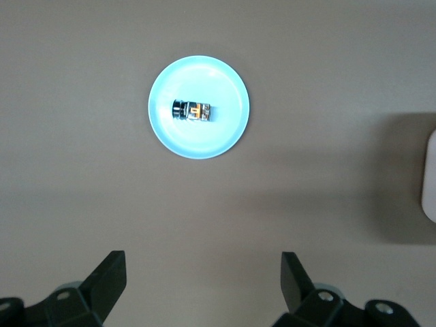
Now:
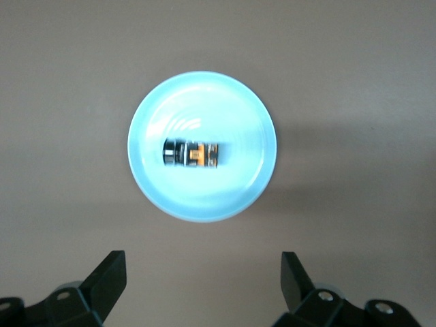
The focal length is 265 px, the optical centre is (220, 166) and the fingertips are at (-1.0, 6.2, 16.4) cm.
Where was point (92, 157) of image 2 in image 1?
[122, 111]
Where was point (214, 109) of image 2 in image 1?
[209, 82]
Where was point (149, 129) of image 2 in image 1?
[163, 94]
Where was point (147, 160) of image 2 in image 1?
[161, 115]
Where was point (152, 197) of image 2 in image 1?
[163, 140]
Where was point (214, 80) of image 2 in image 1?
[210, 62]
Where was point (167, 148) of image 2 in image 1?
[175, 105]
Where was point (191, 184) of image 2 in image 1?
[190, 133]
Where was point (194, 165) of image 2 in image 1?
[193, 118]
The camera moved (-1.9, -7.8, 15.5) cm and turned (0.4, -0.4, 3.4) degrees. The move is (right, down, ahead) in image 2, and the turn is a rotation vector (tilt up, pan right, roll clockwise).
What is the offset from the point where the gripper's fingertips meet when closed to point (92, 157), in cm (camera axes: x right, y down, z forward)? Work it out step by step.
Same point in image 1: (122, 111)
Lens distortion: small
With the camera's turn undone = (122, 111) rotated by (-0.4, 0.4, -3.4) degrees = (121, 119)
Shift in y = 119 - 157 = -38 px
Pixels from centre = 119 - 166 = -47 px
Depth = (focal length * move down - pixels from centre * move ahead) / shift = (265 * (-7.8) - (-47) * 15.5) / (-38) = (-2067 - (-728.5)) / (-38) = -1338.5 / (-38) = 35.2 cm
Right of the camera = (x - centre x) * depth / focal length = (92 - 220) * 35.2 / 265 = -17.0 cm
Down from the camera = (y - centre y) * depth / focal length = (157 - 166) * 35.2 / 265 = -1.2 cm
Offset = (right, down, depth) - fingertips = (-17.0, -1.2, 35.2) - (-1.0, 6.2, 16.4) = (-16.0, -7.4, 18.8) cm
Between the fingers? no
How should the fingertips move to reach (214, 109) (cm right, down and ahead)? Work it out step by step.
Same point in image 1: (209, 82)
Lens distortion: small
With the camera's turn undone = (209, 82) rotated by (-0.4, 0.4, -3.4) degrees = (206, 85)
Shift in y = 85 - 109 = -24 px
Pixels from centre = 85 - 166 = -81 px
Depth = (focal length * move down - pixels from centre * move ahead) / shift = (265 * (-7.8) - (-81) * 15.5) / (-24) = (-2067 - (-1255.5)) / (-24) = -811.5 / (-24) = 33.8 cm
Right of the camera = (x - centre x) * depth / focal length = (214 - 220) * 33.8 / 265 = -0.8 cm
Down from the camera = (y - centre y) * depth / focal length = (109 - 166) * 33.8 / 265 = -7.3 cm
Offset = (right, down, depth) - fingertips = (-0.8, -7.3, 33.8) - (-1.0, 6.2, 16.4) = (0.2, -13.5, 17.4) cm
Between the fingers? no
